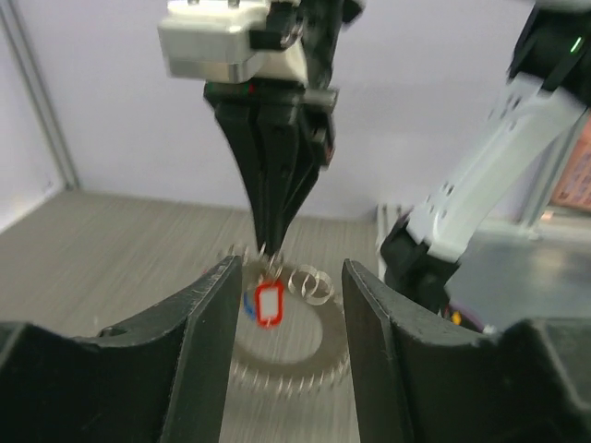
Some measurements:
Measure the sideways offset of the red key tag @ (270, 293) from the jaws.
=> 0.7 inches to the left
How much farther forward along the gripper's pointing direction is the red key tag @ (270, 293) than the fingertips?
=> 2.3 inches
